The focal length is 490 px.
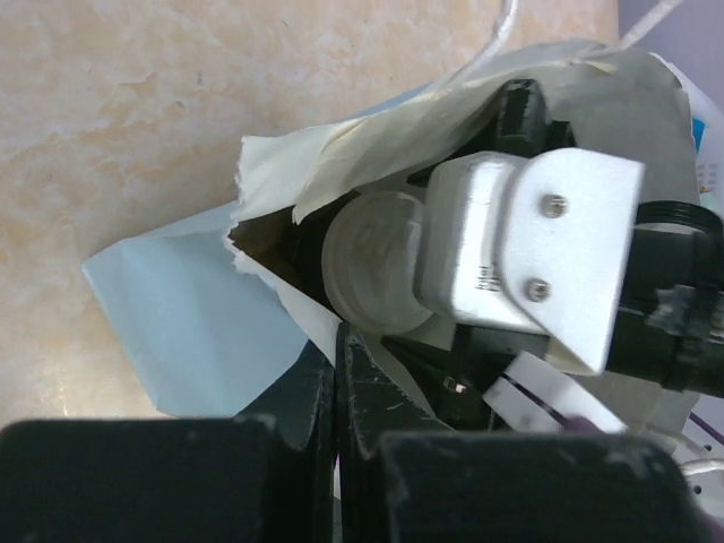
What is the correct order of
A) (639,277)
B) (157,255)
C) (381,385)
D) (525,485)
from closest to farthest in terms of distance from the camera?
(525,485) < (381,385) < (639,277) < (157,255)

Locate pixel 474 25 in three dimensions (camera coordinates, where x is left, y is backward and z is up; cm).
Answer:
(-11.9, -52.3, 26.1)

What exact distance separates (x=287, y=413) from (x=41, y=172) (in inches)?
11.98

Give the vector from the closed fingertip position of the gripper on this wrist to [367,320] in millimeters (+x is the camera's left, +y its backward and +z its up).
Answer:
(-10, -140, -10)

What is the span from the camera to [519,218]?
11.3 centimetres

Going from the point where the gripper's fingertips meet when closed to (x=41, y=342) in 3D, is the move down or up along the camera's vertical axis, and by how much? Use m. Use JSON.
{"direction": "down", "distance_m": 0.026}

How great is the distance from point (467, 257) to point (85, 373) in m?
0.301

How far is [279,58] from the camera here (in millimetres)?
393

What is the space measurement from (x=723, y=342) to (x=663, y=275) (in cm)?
2.7

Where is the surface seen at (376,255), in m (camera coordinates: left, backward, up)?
(-0.008, -0.284, 0.009)

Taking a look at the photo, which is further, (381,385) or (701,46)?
(701,46)

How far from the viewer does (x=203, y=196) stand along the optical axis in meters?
0.360

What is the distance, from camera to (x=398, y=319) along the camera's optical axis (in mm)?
287

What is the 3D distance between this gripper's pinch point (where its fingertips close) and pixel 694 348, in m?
0.117

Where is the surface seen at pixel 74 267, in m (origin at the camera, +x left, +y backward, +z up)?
(0.190, -0.312, 0.003)

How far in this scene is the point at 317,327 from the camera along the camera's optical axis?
0.139m

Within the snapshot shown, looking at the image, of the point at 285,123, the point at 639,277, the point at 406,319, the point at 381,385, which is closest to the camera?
the point at 381,385

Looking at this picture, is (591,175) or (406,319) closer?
(591,175)

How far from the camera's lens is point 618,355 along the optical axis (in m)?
0.177

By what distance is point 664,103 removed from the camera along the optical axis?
0.226m

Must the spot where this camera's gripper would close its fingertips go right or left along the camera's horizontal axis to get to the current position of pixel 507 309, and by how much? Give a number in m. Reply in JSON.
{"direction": "right", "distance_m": 0.042}

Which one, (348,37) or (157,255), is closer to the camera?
(157,255)

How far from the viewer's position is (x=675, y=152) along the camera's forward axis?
231mm

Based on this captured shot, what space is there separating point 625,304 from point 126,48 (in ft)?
1.110

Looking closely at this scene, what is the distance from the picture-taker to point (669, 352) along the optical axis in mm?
168
